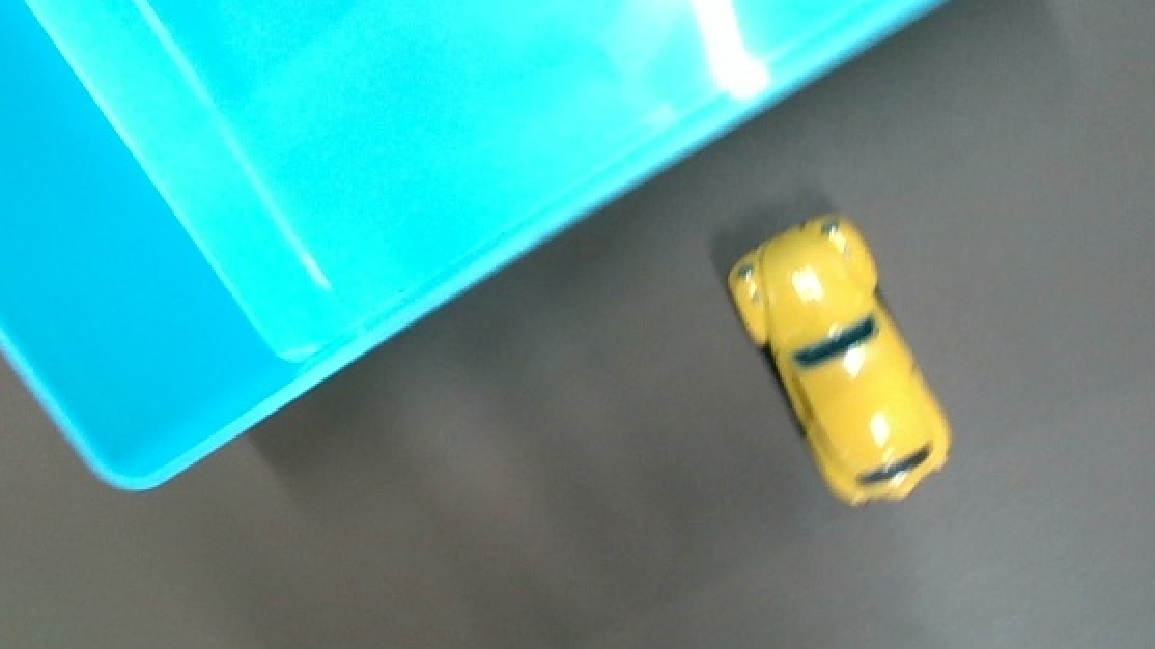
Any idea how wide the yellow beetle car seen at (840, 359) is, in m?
0.042 m
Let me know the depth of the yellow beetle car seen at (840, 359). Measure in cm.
27.0 cm
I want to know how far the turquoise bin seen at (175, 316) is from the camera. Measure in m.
0.289 m
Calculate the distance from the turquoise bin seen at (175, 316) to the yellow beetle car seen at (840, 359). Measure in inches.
9.3 in
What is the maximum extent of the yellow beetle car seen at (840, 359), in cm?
10.1 cm
